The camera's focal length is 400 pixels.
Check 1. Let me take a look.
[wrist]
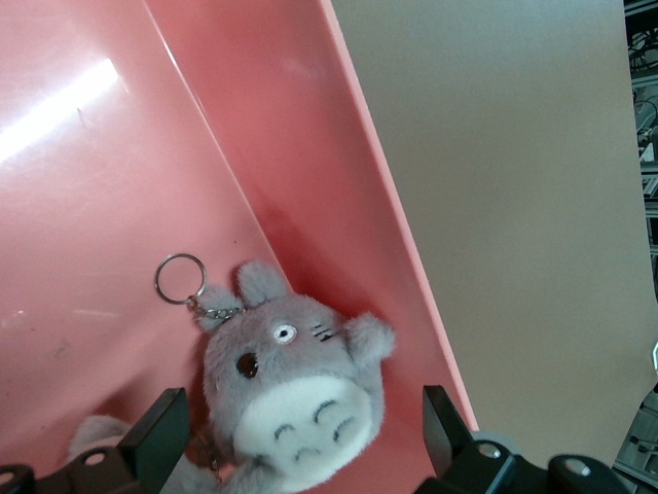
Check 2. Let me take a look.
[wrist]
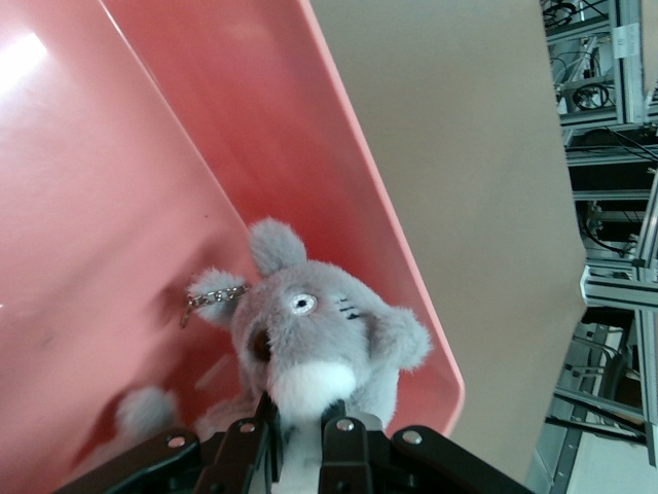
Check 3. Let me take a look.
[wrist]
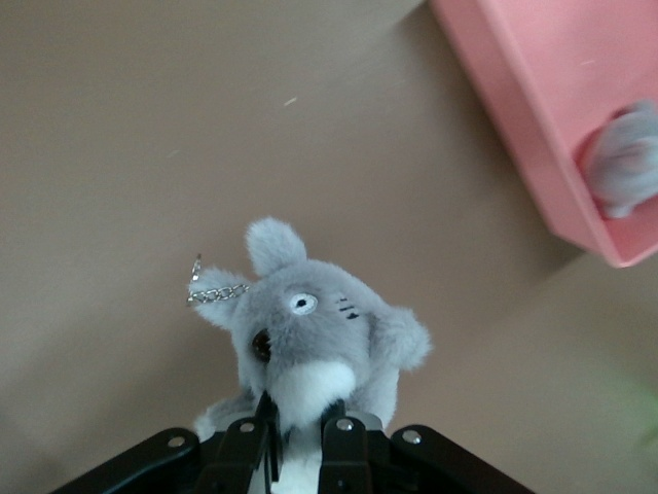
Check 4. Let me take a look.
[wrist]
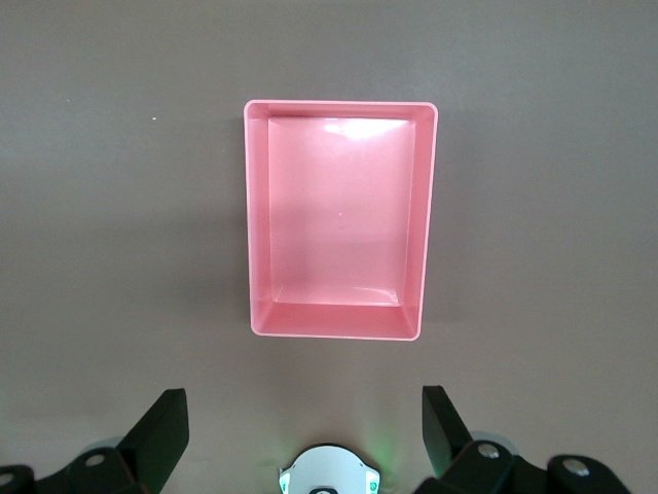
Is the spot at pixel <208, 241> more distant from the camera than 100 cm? no
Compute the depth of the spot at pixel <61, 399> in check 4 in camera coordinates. I'd say 72.9 cm.
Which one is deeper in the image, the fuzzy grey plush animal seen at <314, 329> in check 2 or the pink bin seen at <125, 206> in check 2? The pink bin is the more distant one.
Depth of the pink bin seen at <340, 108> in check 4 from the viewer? Roughly 52.5 cm.
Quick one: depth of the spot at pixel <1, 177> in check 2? Around 14.5 cm.
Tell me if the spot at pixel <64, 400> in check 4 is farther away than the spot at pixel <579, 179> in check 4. yes
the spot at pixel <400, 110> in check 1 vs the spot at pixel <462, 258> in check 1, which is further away The spot at pixel <462, 258> in check 1, it's more distant.
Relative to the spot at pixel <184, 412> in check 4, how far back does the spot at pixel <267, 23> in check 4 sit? My estimate is 40.5 cm.
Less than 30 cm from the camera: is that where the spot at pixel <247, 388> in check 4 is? no
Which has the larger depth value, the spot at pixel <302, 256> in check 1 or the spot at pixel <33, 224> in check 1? The more distant is the spot at pixel <302, 256> in check 1.
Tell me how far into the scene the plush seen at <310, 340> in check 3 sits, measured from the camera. It's roughly 13.1 cm from the lens.
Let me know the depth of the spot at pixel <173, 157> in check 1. Depth: 18.0 cm.
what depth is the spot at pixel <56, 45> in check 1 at Close to 15.1 cm.
